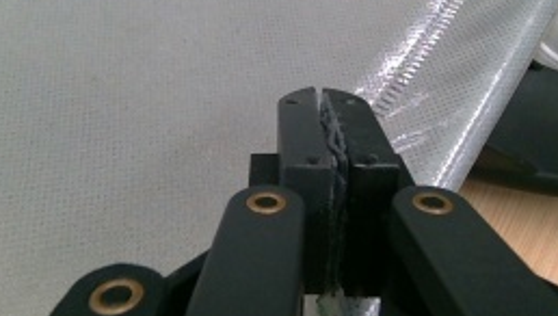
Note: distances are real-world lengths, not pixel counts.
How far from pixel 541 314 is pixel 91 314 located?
0.174ft

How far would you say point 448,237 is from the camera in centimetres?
6.9

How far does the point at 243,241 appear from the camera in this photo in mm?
69

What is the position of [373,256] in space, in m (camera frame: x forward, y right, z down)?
(0.089, 0.017, 0.018)

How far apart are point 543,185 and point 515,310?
25.8 centimetres

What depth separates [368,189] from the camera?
0.276 ft

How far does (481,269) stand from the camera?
62 millimetres

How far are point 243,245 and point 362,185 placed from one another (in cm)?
2.7

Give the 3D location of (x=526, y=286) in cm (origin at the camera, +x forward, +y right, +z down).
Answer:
(6.0, 3.1, 1.6)

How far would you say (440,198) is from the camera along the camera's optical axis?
78 millimetres

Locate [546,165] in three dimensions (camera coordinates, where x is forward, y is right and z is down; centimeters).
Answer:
(28.0, 15.8, 0.4)

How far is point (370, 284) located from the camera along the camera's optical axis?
90 millimetres

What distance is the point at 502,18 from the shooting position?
13.0 cm

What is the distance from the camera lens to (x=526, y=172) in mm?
277

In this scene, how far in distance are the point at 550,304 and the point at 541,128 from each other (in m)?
0.27

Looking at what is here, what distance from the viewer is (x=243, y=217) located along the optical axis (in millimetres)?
74
